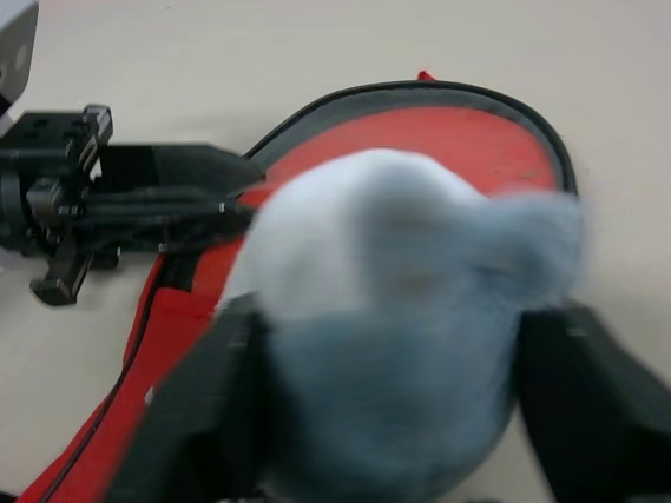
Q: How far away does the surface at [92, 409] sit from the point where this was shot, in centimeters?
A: 18.8 cm
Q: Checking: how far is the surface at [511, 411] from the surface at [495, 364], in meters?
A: 0.013 m
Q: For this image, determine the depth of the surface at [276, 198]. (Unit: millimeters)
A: 96 mm
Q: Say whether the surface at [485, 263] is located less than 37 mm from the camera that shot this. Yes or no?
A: No
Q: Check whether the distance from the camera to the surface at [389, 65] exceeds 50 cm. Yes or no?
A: No
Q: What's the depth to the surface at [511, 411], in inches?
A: 3.4 in
